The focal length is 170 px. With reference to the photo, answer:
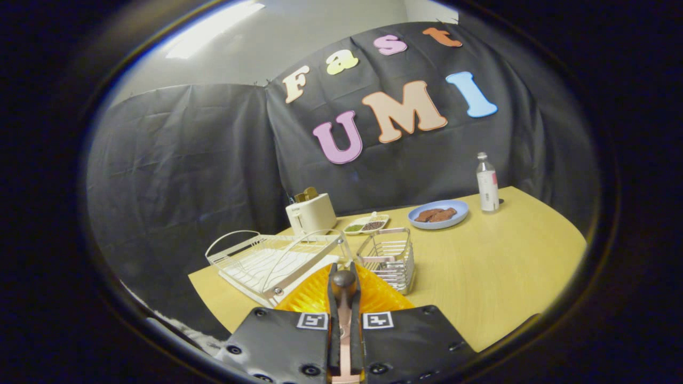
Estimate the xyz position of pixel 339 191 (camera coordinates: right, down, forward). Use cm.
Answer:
(-4.2, -5.3, 103.3)

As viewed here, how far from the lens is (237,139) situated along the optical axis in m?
0.961

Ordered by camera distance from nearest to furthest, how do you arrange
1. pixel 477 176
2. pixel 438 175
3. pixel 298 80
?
pixel 477 176
pixel 438 175
pixel 298 80

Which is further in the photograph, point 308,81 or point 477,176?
point 308,81

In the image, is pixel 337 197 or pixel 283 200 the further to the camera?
pixel 283 200

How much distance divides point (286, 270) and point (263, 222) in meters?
0.752

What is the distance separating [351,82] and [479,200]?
94.9cm

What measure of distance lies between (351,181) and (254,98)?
3.713 ft

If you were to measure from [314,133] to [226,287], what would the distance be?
1016 millimetres

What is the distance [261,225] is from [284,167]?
49.6 centimetres

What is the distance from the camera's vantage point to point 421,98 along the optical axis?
0.646 m

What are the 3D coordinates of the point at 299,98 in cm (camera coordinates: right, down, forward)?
(-33.0, -79.4, 98.9)

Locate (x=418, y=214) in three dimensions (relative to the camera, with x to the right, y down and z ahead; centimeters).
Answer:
(24.8, 6.1, 57.2)

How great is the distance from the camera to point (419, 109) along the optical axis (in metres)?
0.673

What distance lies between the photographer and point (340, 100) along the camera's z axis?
85.6cm

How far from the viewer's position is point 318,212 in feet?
2.189

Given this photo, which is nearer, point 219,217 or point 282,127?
point 219,217

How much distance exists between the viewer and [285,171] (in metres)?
1.189

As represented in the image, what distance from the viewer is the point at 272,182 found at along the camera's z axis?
115.8 centimetres

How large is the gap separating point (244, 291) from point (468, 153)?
0.980m

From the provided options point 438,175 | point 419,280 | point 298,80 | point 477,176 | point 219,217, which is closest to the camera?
point 419,280

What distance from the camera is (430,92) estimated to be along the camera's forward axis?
611 mm

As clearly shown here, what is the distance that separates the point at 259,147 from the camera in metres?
1.092
